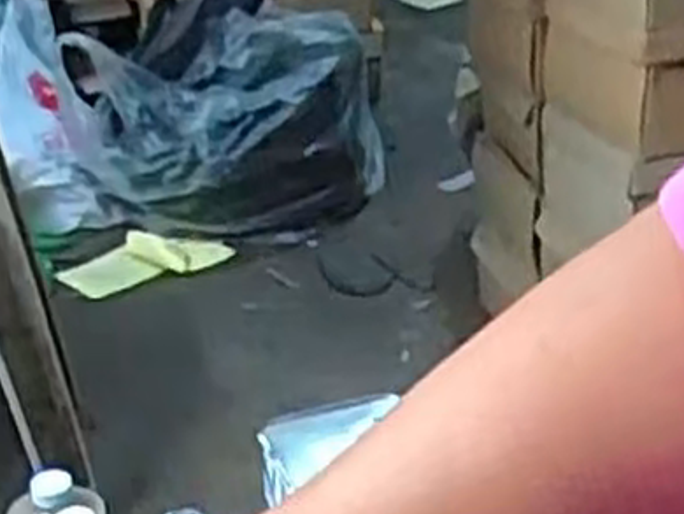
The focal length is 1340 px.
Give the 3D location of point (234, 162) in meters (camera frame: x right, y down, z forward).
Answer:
(-0.130, -0.114, 1.604)

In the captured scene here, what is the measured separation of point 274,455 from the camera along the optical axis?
875 millimetres

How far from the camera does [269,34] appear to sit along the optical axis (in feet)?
5.461

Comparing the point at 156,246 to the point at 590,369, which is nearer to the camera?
the point at 590,369

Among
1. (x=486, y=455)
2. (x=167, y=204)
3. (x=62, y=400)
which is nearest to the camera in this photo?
(x=486, y=455)

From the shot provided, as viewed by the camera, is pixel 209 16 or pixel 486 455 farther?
pixel 209 16

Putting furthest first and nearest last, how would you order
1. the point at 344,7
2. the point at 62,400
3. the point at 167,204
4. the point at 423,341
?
the point at 344,7 → the point at 167,204 → the point at 423,341 → the point at 62,400

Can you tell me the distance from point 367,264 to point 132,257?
0.918 ft

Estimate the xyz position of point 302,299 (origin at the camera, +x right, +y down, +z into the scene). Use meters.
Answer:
(-0.045, 0.048, 1.519)

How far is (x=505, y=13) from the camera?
1233mm

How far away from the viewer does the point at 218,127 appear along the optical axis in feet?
5.228

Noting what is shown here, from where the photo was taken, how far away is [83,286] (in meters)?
1.535

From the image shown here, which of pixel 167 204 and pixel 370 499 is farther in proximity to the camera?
pixel 167 204

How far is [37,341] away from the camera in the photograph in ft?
3.560

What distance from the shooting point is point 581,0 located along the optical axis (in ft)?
3.630

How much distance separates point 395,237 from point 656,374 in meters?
1.331

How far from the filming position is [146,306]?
1.488 meters

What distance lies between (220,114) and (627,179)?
2.062 ft

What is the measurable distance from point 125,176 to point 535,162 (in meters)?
0.532

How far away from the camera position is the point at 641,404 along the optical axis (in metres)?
0.317

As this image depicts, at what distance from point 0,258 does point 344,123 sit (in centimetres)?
72.4

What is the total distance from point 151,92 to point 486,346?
1305mm

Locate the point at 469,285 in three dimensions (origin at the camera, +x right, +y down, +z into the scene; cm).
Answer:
(14.0, 3.1, 150.0)
